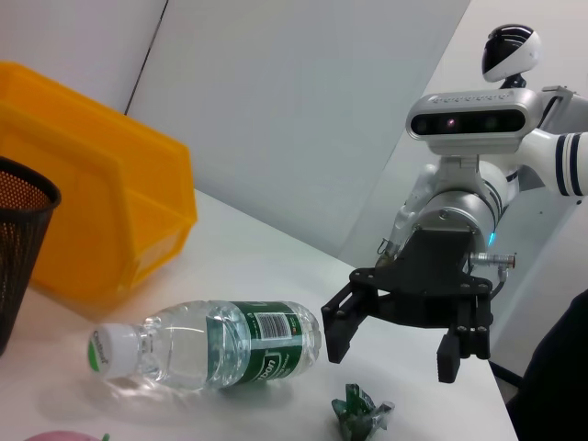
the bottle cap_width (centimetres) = 3.1
